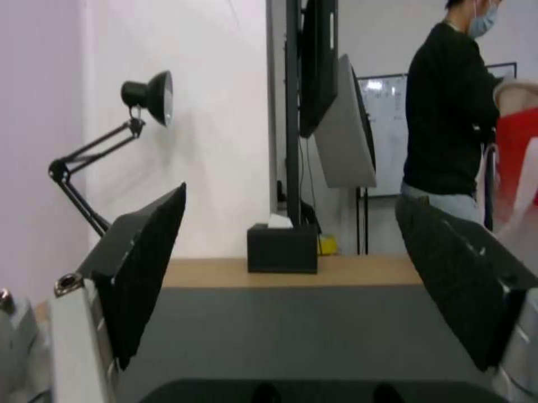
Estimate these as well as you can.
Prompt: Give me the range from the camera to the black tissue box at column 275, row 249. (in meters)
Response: Roughly 0.770 m.

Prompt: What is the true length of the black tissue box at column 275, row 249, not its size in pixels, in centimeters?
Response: Best guess, 19.6 cm.

